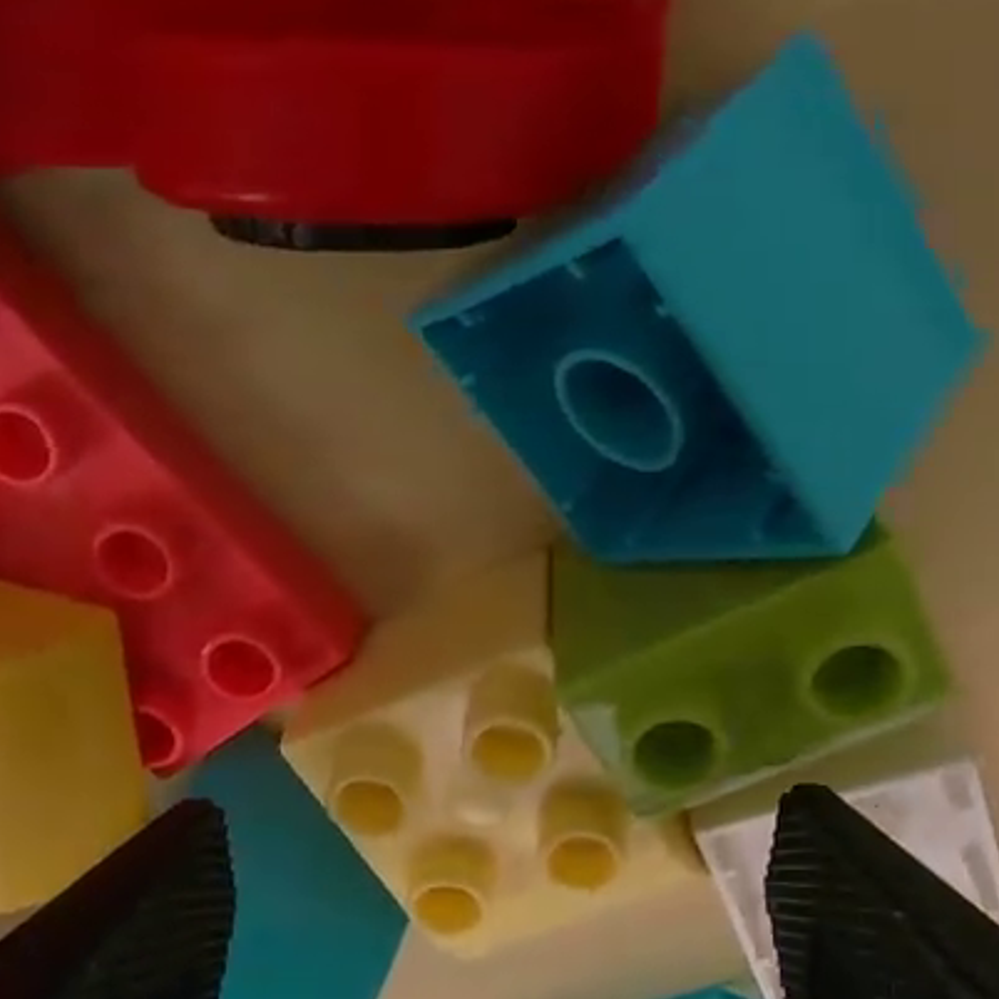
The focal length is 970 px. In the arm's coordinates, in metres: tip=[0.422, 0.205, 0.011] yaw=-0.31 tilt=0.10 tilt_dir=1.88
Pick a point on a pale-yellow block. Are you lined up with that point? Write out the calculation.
Pale-yellow block: at (398, 803)
Where the gripper would land: (507, 798)
Offset right in the picture ≈ -0.011 m
Offset up in the picture ≈ 0.000 m
Picture right, in the arm's axes = (cos(yaw), sin(yaw)) = (cos(-0.31), sin(-0.31)) = (0.952, -0.305)
Picture up, in the arm's axes = (-sin(yaw), cos(yaw)) = (0.305, 0.952)
Move = offset right × picture right + offset up × picture up = -0.011 × (0.952, -0.305) + 0.000 × (0.305, 0.952) = (-0.010, 0.003) m
Target = tip + move = (0.422, 0.205) + (-0.010, 0.003) = (0.412, 0.208) m
Length of the move = √((-0.010)² + 0.003²) = 0.010 m
Lined up (within 0.02 m)? 0.010 < 0.02, so yes
